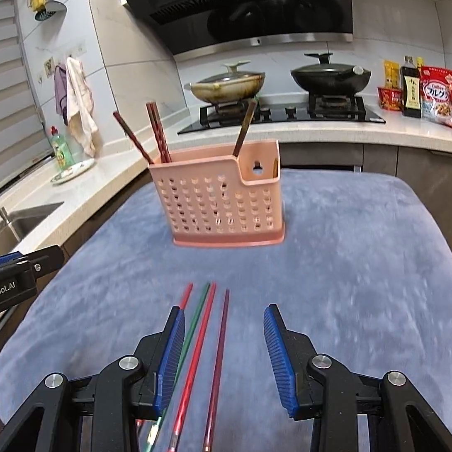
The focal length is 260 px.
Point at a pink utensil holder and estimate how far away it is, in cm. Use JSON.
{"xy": [218, 199], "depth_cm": 35.7}
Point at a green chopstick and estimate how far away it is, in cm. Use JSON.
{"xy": [154, 429], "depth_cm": 20.2}
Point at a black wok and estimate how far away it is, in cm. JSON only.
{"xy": [320, 79], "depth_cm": 70.9}
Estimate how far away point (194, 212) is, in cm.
38.3
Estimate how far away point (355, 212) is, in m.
0.416
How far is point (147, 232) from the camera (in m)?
0.489
